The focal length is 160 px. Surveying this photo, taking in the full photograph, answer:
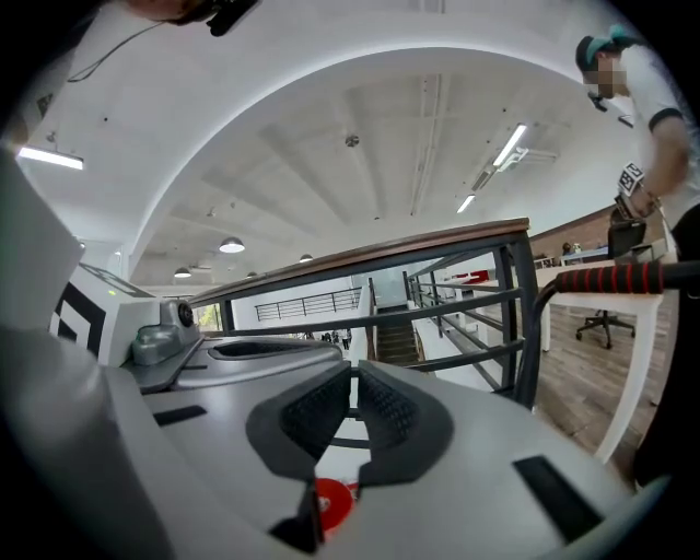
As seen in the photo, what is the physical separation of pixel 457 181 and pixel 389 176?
2008mm

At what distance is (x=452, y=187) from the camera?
413.3 cm

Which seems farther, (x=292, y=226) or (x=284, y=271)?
(x=292, y=226)

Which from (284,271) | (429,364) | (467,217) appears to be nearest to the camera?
(429,364)

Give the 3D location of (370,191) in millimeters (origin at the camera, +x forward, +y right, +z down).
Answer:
(4340, 476, -2544)

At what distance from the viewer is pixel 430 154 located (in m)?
2.798

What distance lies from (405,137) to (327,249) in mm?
4881

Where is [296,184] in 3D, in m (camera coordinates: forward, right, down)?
(3.566, -1.373, -2.366)

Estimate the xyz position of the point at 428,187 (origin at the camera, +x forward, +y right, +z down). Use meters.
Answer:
(4.168, 2.160, -2.720)

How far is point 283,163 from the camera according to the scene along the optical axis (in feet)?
9.325

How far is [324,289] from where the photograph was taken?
7.257 m

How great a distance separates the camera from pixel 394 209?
5.532 m

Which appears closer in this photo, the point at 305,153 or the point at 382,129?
the point at 382,129

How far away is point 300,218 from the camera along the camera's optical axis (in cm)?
520.0

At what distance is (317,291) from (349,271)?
6.975m

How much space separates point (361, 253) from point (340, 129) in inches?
124.01

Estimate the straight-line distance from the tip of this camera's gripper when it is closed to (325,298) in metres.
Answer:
7.326

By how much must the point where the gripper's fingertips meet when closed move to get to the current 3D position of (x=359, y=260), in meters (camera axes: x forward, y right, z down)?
(0.417, 0.026, -0.119)

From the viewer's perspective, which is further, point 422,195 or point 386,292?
point 386,292

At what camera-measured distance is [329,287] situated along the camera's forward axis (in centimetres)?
720.6

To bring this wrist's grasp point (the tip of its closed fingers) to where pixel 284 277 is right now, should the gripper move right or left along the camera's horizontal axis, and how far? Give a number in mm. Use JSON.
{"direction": "left", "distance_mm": 250}

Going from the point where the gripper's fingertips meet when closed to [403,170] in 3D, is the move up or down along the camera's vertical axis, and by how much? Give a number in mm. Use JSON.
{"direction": "up", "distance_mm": 2813}

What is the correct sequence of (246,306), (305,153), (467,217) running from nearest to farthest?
(305,153) < (467,217) < (246,306)

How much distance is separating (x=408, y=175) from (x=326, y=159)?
84.92 inches

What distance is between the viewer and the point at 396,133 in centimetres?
245.7

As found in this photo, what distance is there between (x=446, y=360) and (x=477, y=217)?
23.039ft

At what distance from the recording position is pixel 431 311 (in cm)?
48.8
